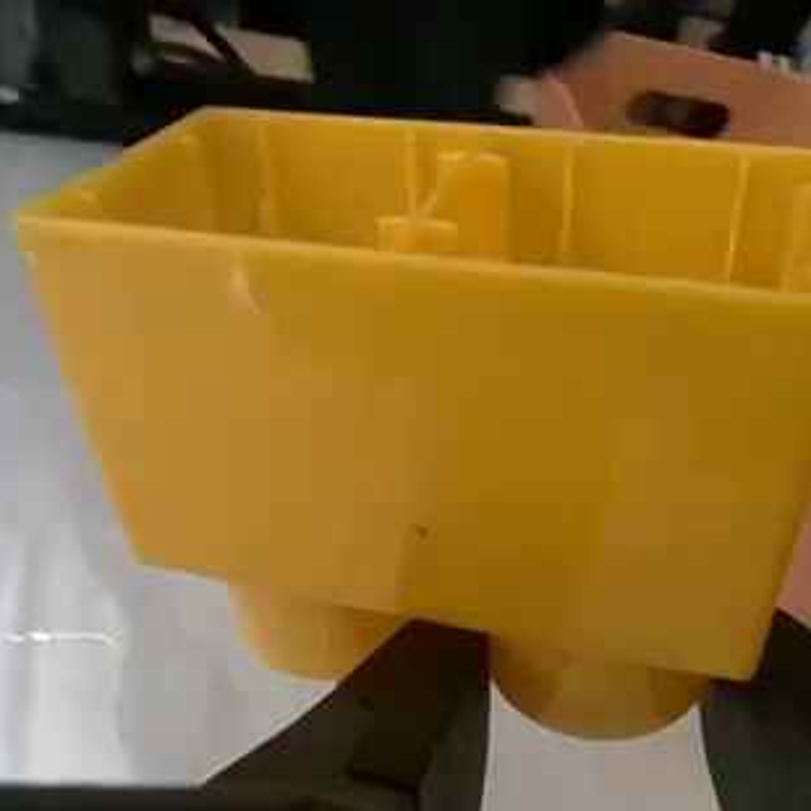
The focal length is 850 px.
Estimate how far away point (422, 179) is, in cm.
8.5
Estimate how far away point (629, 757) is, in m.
0.290
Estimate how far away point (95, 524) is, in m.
0.297
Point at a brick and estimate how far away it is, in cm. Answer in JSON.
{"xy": [456, 393], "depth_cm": 6.5}
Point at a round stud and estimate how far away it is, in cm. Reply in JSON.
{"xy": [589, 686], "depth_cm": 8.5}
